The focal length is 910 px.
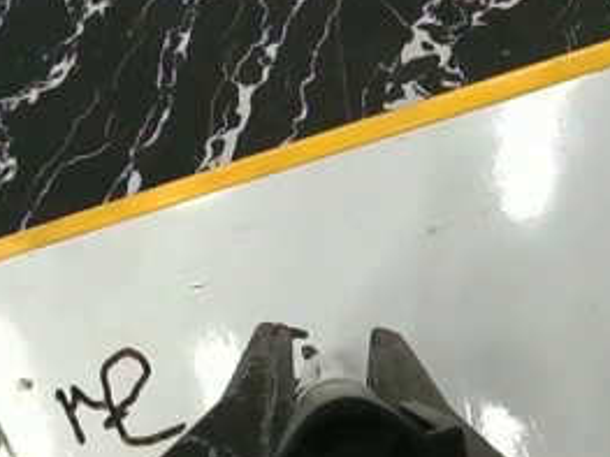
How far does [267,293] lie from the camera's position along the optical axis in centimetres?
23.1

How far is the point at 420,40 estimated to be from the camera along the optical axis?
464 millimetres

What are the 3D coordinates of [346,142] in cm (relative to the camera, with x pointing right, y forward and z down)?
(1.0, 21.8, -2.1)

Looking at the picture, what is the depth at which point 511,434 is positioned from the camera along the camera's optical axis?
21.0 cm

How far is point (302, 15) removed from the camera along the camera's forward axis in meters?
0.51

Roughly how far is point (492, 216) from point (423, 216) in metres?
0.02

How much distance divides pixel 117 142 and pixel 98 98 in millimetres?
43

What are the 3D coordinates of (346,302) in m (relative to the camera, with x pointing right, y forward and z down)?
(0.010, 0.223, 0.018)

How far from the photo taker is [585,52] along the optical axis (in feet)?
0.65

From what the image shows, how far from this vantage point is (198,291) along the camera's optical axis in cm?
23.8

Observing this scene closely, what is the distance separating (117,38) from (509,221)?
1.367 ft

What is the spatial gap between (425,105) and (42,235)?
4.43 inches

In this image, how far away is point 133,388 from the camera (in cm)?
24.7

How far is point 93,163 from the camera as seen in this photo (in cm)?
52.7

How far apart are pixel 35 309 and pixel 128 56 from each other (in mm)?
330

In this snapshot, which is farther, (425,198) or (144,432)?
(144,432)

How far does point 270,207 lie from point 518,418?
79 mm

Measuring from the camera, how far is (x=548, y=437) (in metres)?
0.21

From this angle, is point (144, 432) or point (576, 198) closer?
point (576, 198)

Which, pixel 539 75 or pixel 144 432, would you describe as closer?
pixel 539 75

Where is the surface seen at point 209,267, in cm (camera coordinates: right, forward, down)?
(-2.4, 23.6, 1.0)
